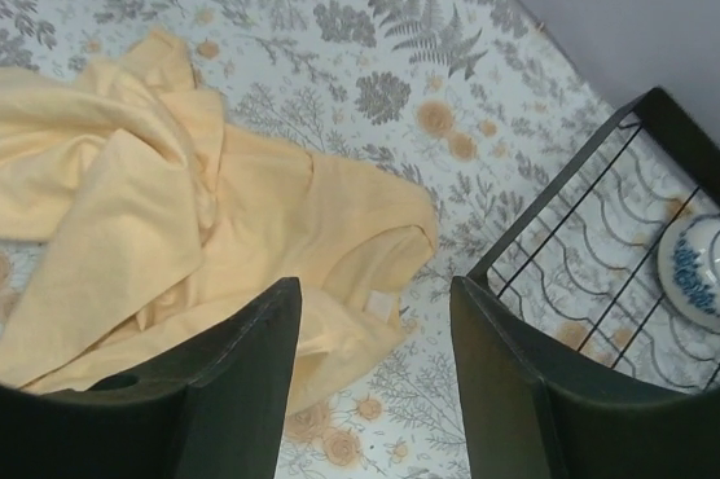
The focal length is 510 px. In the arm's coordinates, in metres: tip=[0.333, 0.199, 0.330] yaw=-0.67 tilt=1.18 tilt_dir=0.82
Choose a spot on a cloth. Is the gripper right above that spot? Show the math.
Cloth: pixel (172, 211)
Spot straight below the gripper: (315, 346)
Gap right in the picture: about -0.118 m
Gap up in the picture: about 0.102 m
Picture right, in the arm's axes = (cos(yaw), sin(yaw)) = (cos(-0.67), sin(-0.67)) = (0.784, -0.621)
Picture up, in the arm's axes = (-sin(yaw), cos(yaw)) = (0.621, 0.784)
Move = gap right * picture right + gap up * picture up = -0.118 * (0.784, -0.621) + 0.102 * (0.621, 0.784) = (-0.029, 0.153) m
New position = tip + move = (0.333, 0.199) + (-0.029, 0.153) = (0.304, 0.352) m
Length of the move = sqrt((-0.029)^2 + 0.153^2) = 0.156 m
Lined up (within 0.02 m)? 0.156 >= 0.02, so no
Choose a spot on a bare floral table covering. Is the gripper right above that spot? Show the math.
Bare floral table covering: pixel (350, 35)
Spot straight below the gripper: (315, 346)
Gap right in the picture: about 0.025 m
Gap up in the picture: about 0.324 m
Picture right, in the arm's axes = (cos(yaw), sin(yaw)) = (cos(-0.67), sin(-0.67)) = (0.784, -0.621)
Picture up, in the arm's axes = (-sin(yaw), cos(yaw)) = (0.621, 0.784)
Move = gap right * picture right + gap up * picture up = 0.025 * (0.784, -0.621) + 0.324 * (0.621, 0.784) = (0.221, 0.238) m
New position = tip + move = (0.333, 0.199) + (0.221, 0.238) = (0.554, 0.437) m
Length of the move = sqrt(0.221^2 + 0.238^2) = 0.325 m
Lined up (within 0.02 m)? 0.325 >= 0.02, so no
